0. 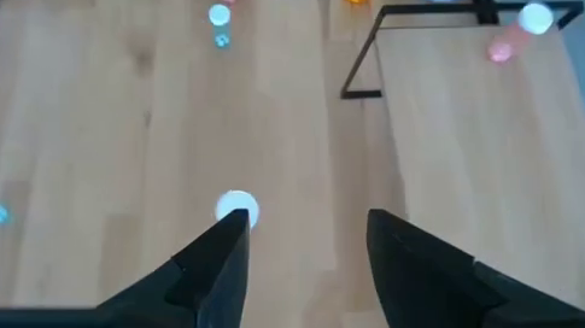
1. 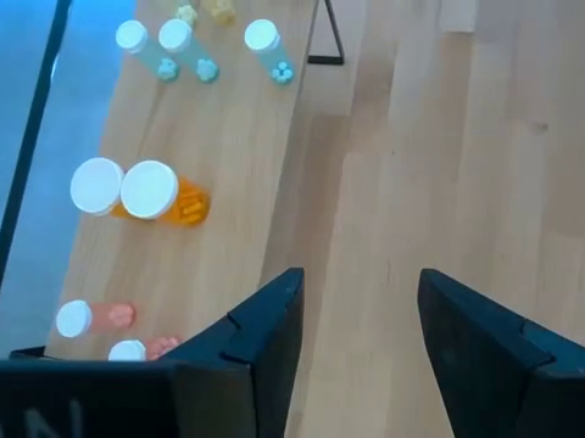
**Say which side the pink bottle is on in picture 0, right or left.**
right

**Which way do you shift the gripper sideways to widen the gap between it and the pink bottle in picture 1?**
right

